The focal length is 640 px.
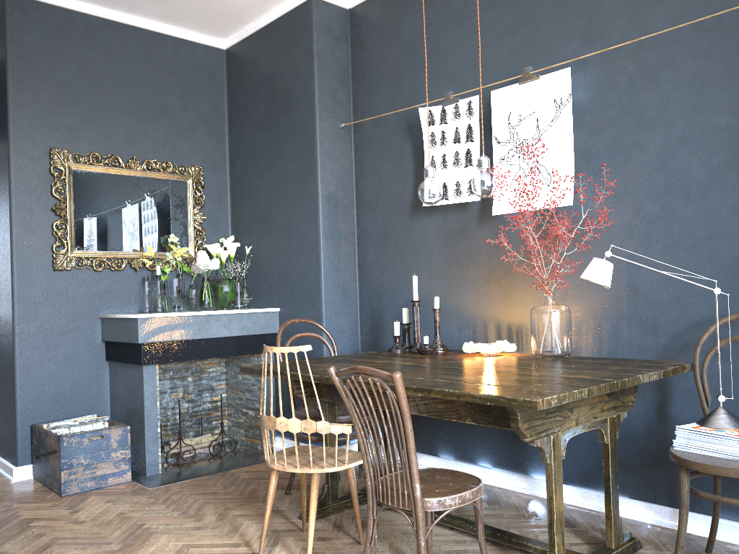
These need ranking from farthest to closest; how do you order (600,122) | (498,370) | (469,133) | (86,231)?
1. (86,231)
2. (469,133)
3. (600,122)
4. (498,370)

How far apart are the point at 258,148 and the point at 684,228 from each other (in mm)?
2927

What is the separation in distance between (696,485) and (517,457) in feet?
2.91

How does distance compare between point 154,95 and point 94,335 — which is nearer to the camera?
point 94,335

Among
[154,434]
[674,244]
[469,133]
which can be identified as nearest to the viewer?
[674,244]

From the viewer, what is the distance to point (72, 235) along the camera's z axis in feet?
13.3

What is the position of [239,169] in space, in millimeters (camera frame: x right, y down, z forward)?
(-969, -874, 4762)

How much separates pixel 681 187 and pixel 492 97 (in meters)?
1.07

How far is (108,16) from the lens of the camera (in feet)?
14.0

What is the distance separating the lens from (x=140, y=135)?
4.41 meters

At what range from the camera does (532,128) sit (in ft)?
10.3

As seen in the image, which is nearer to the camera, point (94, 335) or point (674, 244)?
point (674, 244)

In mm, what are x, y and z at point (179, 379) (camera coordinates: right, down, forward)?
(-1337, 646, 4499)

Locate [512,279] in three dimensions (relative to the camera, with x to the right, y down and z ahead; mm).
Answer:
(747, -40, 3337)

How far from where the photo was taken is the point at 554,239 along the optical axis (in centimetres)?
315

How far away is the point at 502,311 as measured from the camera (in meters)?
3.39

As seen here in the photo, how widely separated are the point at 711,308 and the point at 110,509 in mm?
2959

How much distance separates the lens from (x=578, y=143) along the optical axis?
3.05m

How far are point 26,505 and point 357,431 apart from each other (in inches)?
88.8

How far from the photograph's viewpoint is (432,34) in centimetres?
372

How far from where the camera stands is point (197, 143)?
185 inches

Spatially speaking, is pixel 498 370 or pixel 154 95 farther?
pixel 154 95

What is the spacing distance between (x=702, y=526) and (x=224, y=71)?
167 inches
